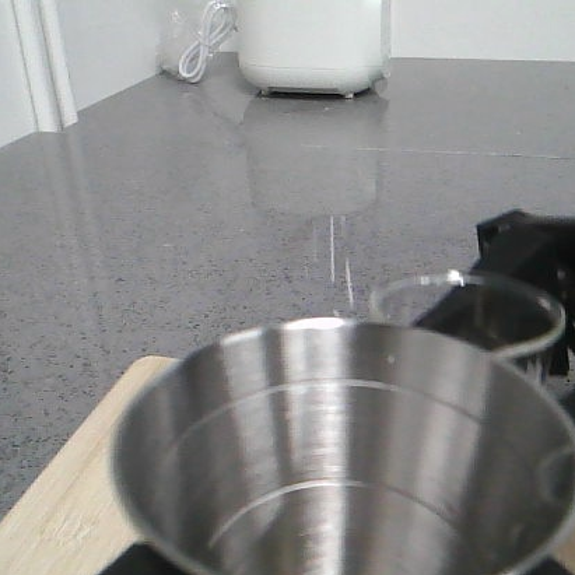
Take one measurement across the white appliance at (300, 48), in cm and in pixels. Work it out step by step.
True size ≈ 20.5 cm
Edges: (238, 48), (389, 48)
Size in the image = 389 - 238 = 151 px
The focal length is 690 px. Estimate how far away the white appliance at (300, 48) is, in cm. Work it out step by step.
Depth = focal length × true size / size in the image = 690 × 20.5 / 151 = 93.7 cm
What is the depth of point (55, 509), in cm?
26.3
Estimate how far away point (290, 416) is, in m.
0.126
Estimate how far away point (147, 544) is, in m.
0.078
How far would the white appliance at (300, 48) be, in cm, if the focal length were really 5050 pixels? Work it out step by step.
Depth = focal length × true size / size in the image = 5050 × 20.5 / 151 = 685.6 cm
